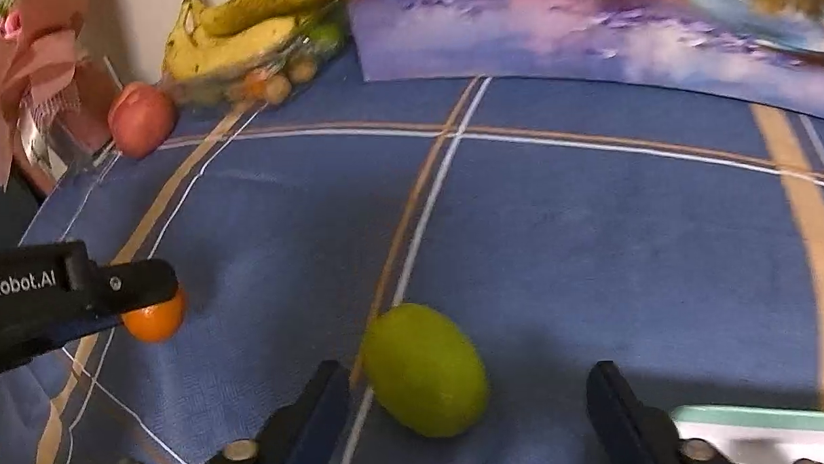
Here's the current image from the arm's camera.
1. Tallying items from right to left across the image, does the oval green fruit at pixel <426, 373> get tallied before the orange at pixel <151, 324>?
yes
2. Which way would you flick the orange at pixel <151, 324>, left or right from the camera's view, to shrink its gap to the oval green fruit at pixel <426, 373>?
right
